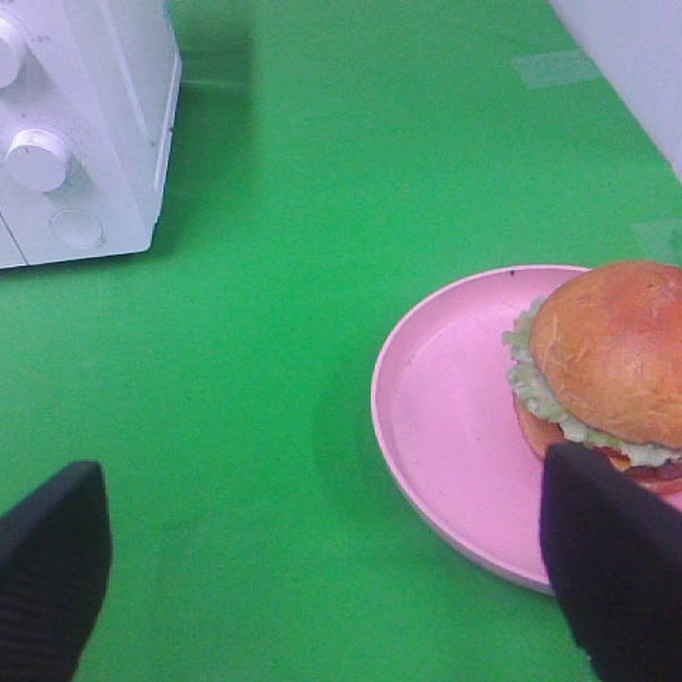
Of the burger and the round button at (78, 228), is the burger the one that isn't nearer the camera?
No
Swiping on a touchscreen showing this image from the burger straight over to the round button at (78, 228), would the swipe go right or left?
Left
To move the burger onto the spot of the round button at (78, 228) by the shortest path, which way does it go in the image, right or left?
Left
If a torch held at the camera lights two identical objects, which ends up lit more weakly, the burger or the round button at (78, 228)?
The round button
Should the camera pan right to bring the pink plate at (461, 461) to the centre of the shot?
Yes
